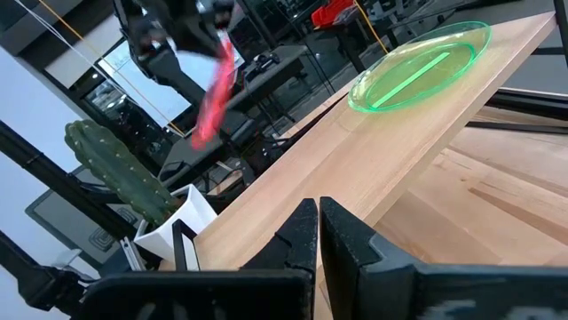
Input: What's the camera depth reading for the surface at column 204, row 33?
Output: approximately 43.4 centimetres
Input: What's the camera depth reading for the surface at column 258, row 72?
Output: approximately 106.2 centimetres
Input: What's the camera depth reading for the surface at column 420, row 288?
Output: approximately 3.7 centimetres
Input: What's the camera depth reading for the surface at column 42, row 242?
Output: approximately 243.7 centimetres
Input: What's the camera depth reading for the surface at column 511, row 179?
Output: approximately 33.0 centimetres
